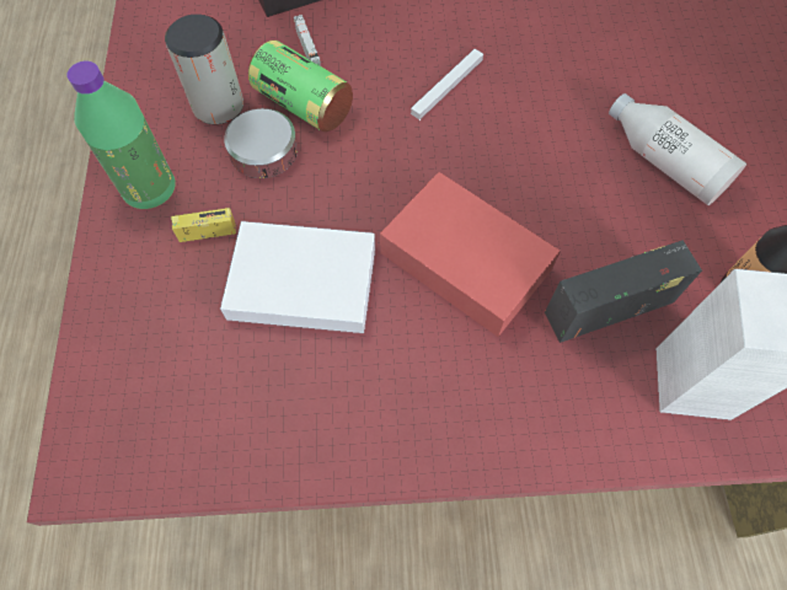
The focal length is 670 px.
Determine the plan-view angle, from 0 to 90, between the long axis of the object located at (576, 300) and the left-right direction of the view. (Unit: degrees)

20

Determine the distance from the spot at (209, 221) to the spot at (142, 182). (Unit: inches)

3

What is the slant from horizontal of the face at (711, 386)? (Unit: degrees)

90

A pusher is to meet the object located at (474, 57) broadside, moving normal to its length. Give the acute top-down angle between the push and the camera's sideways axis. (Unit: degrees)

40

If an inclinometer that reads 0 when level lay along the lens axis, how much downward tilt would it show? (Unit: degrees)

64

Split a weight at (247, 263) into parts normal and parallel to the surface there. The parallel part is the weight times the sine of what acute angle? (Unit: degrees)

0

